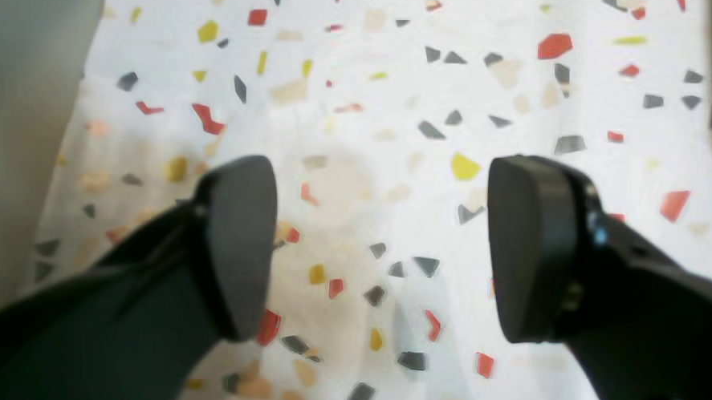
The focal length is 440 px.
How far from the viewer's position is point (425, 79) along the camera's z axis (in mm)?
194

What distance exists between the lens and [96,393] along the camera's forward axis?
0.063 metres

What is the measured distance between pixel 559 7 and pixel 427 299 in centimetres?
14.1

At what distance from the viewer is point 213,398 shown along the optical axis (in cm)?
17.5

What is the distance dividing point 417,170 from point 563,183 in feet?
0.354

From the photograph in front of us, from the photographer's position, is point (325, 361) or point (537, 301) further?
point (325, 361)

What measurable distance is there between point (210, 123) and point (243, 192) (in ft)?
0.404

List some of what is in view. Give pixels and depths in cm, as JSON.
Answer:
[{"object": "flecked table", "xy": [382, 38], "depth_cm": 20.4}]

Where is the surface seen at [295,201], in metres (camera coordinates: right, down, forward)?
(-0.025, 0.001, 0.191)

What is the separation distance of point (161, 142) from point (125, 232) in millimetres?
44

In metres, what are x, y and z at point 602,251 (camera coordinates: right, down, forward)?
(0.043, 0.009, 0.072)

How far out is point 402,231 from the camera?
0.582 ft

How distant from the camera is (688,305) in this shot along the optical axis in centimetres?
5.7

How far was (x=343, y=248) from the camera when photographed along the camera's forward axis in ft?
0.593

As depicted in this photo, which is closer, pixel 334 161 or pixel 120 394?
pixel 120 394

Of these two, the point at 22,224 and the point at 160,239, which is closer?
the point at 160,239

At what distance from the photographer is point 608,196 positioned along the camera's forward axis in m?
0.163

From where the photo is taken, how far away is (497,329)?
160 mm
